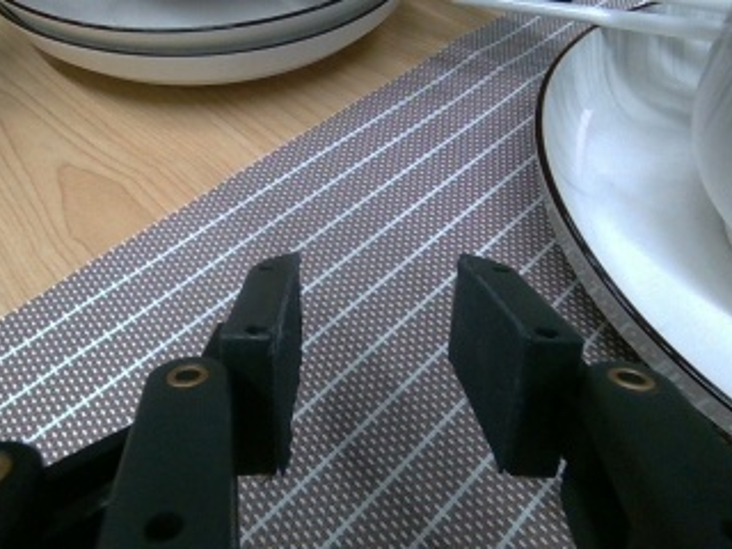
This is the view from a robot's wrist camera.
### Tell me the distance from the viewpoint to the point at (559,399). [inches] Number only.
2.9

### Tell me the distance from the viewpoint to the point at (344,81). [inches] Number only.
7.7

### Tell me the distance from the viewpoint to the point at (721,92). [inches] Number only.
4.4

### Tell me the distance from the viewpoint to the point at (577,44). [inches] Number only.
6.2

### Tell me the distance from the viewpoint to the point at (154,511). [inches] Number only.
1.8

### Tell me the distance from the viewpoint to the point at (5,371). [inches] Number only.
4.8

